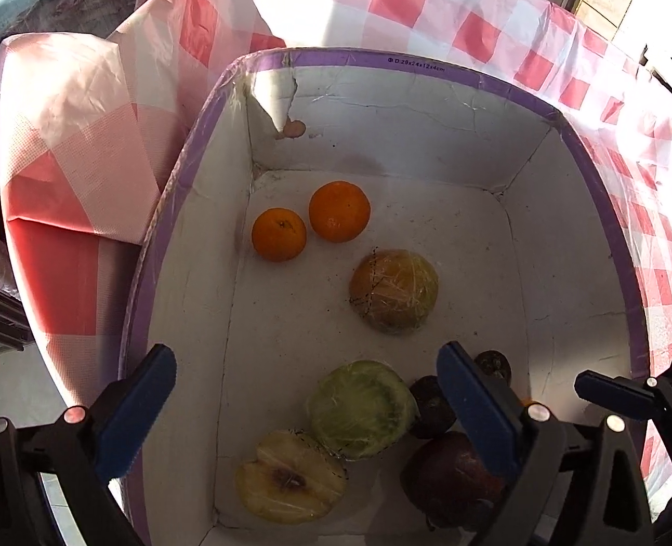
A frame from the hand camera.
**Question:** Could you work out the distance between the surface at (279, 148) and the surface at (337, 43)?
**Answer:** Roughly 14.9 centimeters

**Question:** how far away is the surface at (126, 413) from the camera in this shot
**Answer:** Roughly 6.8 centimeters

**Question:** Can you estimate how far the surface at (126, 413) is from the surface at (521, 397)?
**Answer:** Roughly 26.4 centimeters

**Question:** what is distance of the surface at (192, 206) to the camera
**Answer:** Roughly 14.1 centimeters

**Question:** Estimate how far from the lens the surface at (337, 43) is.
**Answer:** Roughly 27.2 centimeters

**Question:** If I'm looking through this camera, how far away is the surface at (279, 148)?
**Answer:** Roughly 24.3 centimeters

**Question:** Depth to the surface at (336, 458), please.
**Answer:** Roughly 16.7 centimeters

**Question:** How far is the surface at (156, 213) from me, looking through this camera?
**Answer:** Roughly 11.6 centimeters

